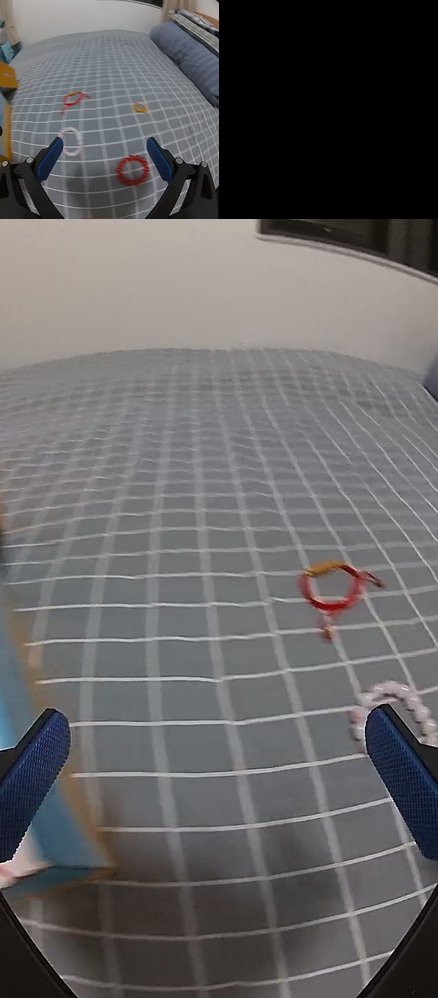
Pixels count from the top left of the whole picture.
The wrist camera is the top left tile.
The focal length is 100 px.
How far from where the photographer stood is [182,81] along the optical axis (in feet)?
1.357

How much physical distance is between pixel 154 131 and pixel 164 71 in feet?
1.250

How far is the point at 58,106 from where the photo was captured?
0.297m

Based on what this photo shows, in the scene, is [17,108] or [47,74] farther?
[47,74]

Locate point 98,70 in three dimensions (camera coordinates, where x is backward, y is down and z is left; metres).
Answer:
(-0.443, -0.174, 0.049)

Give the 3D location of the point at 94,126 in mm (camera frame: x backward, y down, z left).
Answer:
(-256, 43, 37)

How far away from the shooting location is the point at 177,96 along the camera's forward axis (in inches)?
13.14

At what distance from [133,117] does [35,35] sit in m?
1.302

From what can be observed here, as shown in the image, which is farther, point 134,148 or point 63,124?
point 63,124

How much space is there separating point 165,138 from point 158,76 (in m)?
0.311

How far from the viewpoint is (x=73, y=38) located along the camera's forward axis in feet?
2.466

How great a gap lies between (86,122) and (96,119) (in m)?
0.027

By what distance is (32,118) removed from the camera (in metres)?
0.262

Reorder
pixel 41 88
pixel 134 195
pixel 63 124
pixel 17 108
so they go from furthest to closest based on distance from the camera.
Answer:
pixel 41 88 → pixel 17 108 → pixel 63 124 → pixel 134 195

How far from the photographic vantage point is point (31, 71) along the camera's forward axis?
476 mm

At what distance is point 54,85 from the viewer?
0.368 m

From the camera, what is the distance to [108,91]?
1.131 ft

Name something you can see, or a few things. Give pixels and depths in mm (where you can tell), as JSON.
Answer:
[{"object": "pale pink-and-white beaded bracelet", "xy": [72, 142]}, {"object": "bed", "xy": [120, 67], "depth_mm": 472}, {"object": "grey white-checked bedsheet", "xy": [111, 67], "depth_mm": 468}, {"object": "red beaded bracelet", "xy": [132, 170]}, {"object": "thin red cord bracelet", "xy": [73, 100]}]
